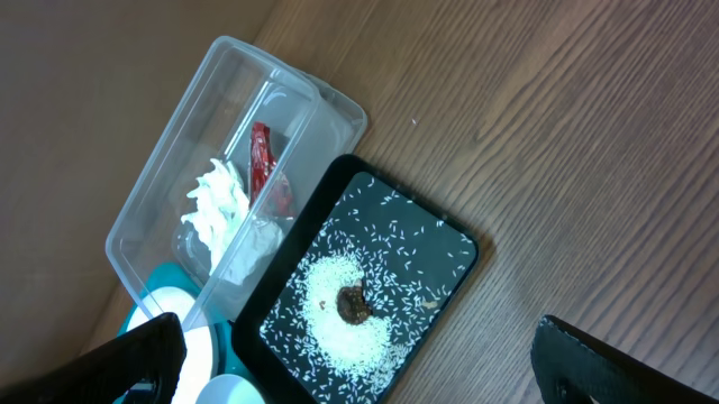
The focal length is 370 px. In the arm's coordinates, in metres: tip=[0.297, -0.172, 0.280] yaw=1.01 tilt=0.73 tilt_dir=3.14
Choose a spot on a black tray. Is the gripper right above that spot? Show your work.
Black tray: pixel (437, 242)
Where the gripper would land: (487, 284)
Offset right in the picture ~ -0.047 m
Offset up in the picture ~ 0.040 m
Picture right, in the arm's axes = (cos(yaw), sin(yaw)) = (cos(1.01), sin(1.01)) = (0.532, 0.847)
Picture up, in the arm's axes = (-sin(yaw), cos(yaw)) = (-0.847, 0.532)
Move = offset right * picture right + offset up * picture up = -0.047 * (0.532, 0.847) + 0.040 * (-0.847, 0.532) = (-0.059, -0.019) m
New position = tip + move = (0.297, -0.172) + (-0.059, -0.019) = (0.238, -0.191) m
Length of the move = sqrt((-0.059)**2 + (-0.019)**2) = 0.062 m
Lined up (within 0.02 m)? 0.062 >= 0.02, so no
